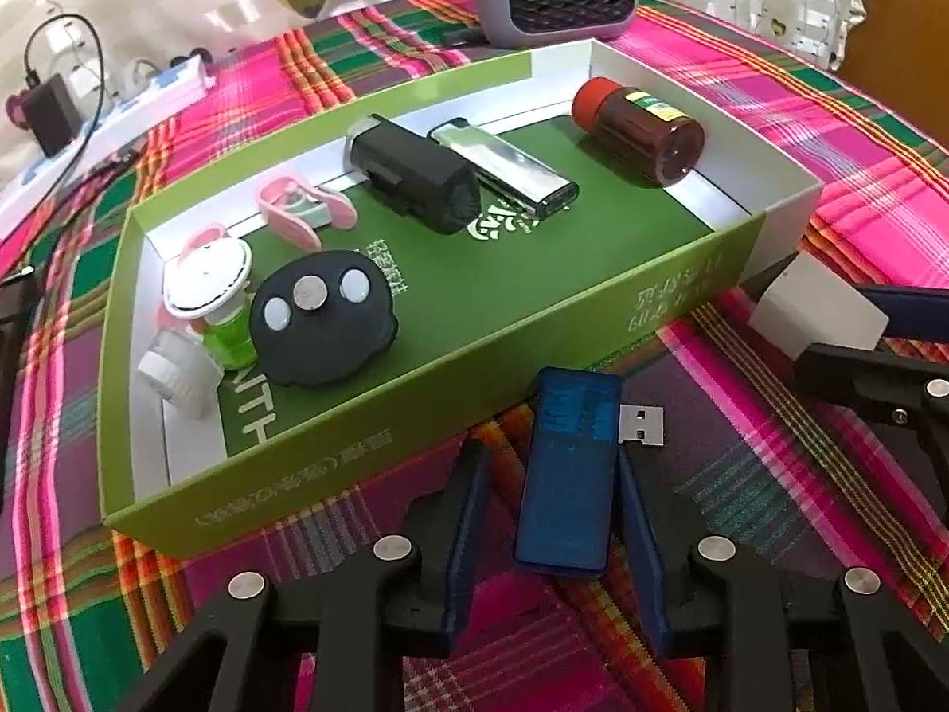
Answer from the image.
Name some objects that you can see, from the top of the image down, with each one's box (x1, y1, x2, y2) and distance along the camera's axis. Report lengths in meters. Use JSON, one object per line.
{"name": "green cardboard box", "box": [98, 41, 820, 557], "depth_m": 0.156}
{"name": "brown bottle", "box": [572, 76, 705, 186], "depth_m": 0.173}
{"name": "black flashlight", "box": [348, 114, 481, 234], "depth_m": 0.161}
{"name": "silver lighter", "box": [430, 119, 579, 219], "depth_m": 0.185}
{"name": "pink plastic clip", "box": [256, 175, 357, 252], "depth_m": 0.173}
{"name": "black paw-shaped object", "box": [250, 250, 398, 386], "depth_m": 0.132}

